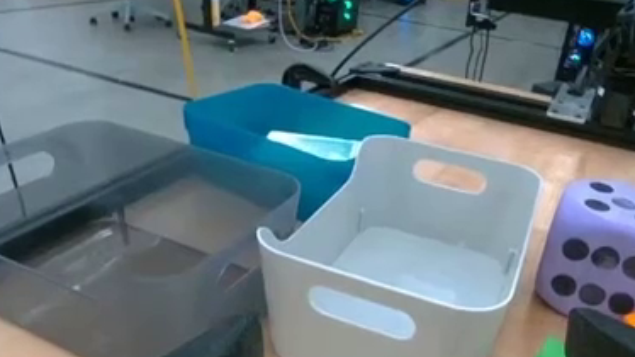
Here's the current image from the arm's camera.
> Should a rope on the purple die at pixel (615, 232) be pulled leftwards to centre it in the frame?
yes
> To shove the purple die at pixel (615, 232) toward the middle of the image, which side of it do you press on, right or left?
right
